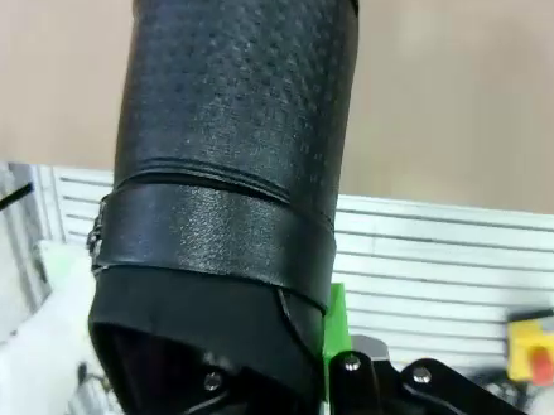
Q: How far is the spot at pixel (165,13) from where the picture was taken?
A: 11.4 centimeters
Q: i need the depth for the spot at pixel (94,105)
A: 43.2 centimeters
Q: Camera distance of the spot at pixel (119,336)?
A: 11.8 centimeters
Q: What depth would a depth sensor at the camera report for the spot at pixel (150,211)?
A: 10.2 centimeters
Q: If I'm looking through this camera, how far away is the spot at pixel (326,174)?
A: 11.8 centimeters
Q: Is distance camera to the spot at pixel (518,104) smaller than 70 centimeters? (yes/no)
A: yes
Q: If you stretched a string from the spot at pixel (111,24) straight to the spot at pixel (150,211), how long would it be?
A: 36.2 centimeters
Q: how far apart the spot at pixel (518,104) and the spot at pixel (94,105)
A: 39.8 centimeters
